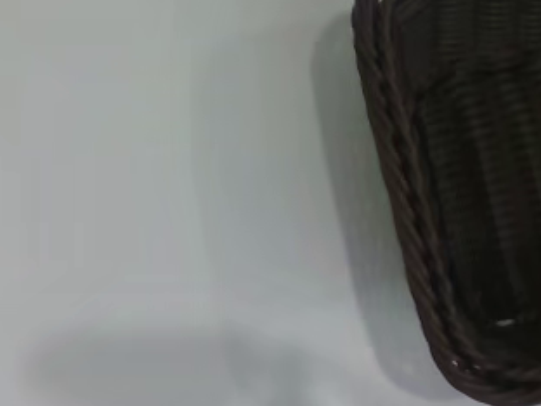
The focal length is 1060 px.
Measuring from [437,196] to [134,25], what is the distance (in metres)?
0.175

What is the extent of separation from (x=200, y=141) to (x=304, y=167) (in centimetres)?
5.3

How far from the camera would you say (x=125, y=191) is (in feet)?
1.721

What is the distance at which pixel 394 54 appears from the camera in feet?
1.424

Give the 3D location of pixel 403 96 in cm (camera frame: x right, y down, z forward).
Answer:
(5.4, -4.3, 42.6)

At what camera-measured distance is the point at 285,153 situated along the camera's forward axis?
0.532 m

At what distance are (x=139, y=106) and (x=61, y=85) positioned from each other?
0.127 feet

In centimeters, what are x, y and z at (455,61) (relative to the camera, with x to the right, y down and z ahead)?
(9.0, -6.9, 51.2)

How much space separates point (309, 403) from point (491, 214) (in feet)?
0.412

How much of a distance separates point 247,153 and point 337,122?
4.8cm

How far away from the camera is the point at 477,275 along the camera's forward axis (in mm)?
503

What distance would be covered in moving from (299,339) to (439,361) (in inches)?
4.28

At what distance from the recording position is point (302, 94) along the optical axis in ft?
1.764

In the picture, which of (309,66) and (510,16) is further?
(309,66)

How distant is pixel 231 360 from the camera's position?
514 mm

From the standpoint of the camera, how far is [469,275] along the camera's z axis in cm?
50.2

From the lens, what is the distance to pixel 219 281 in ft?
1.705

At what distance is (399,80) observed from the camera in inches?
16.99

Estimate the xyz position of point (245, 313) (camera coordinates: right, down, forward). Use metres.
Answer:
(-0.012, 0.053, 0.518)
